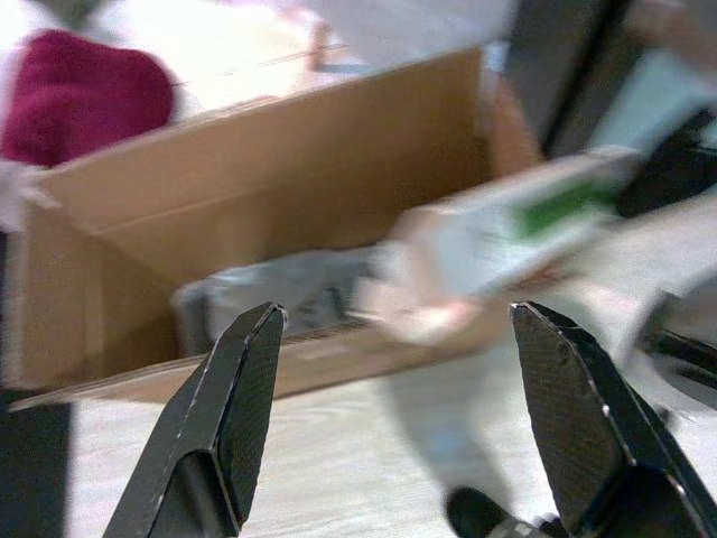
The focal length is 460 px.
**Tell me the distance between the camera and the spot at (99,425).**
0.691 m

**Which would the camera see as farther away: the spot at (571,109) or the spot at (555,324)?**
The spot at (571,109)

**Compute the norm of the vector from the spot at (560,489) to the spot at (17,131).**
0.929 m

**If I'm looking through this camera, how far away is the spot at (560,489)?**
0.083 m

**Tell me how far into the scene the spot at (595,386) sits, measured from the camera.**
0.073 m

**Tell me how far into the scene the spot at (17,131) sits, measured from the camera.**
0.738 m

**In this image, is the spot at (108,321) over 0.9 m away from the camera? Yes or no?**
No

